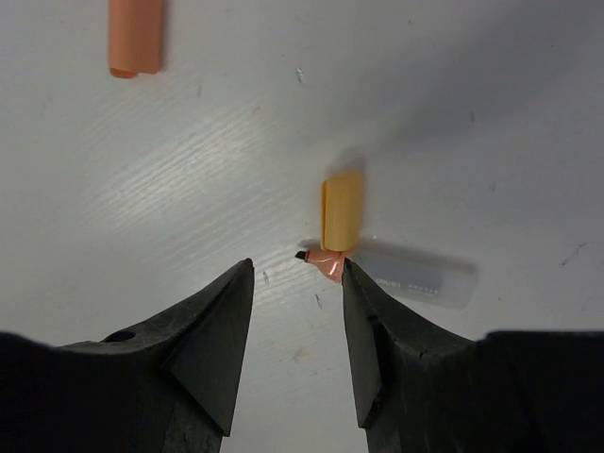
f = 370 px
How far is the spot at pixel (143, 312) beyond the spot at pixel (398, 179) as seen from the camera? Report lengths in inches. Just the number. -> 2.0
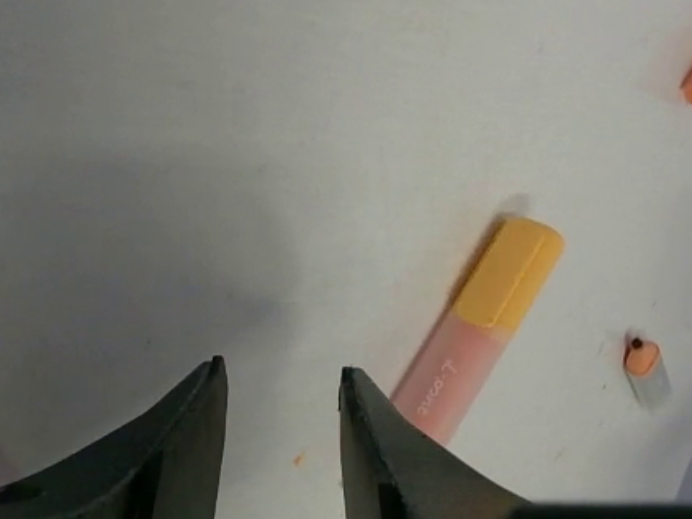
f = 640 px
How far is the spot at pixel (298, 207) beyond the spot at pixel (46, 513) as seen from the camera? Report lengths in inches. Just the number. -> 4.3
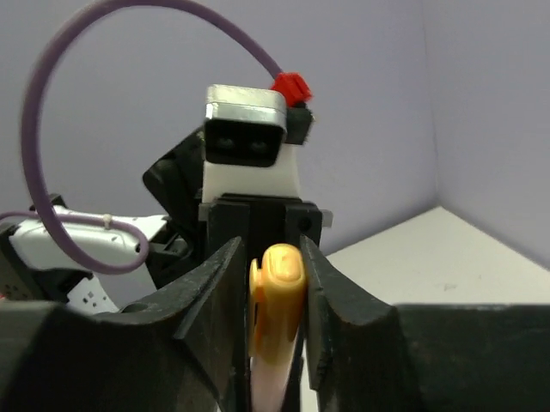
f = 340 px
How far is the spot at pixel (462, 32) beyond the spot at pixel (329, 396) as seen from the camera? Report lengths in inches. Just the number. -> 22.5
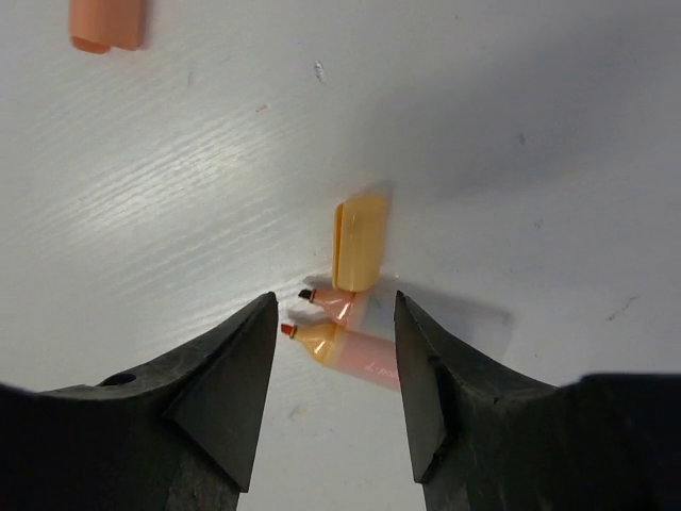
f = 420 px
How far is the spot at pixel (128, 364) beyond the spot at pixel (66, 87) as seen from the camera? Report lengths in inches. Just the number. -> 2.0
